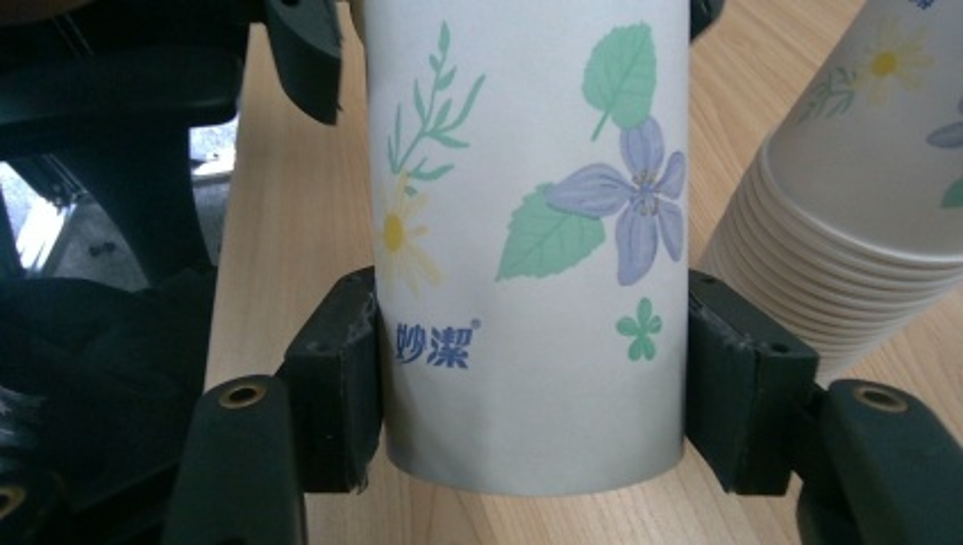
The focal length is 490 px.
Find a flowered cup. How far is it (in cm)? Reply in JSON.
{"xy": [530, 91], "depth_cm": 6.5}
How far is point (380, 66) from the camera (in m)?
0.075
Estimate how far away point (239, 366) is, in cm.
23.3
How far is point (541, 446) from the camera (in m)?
0.070
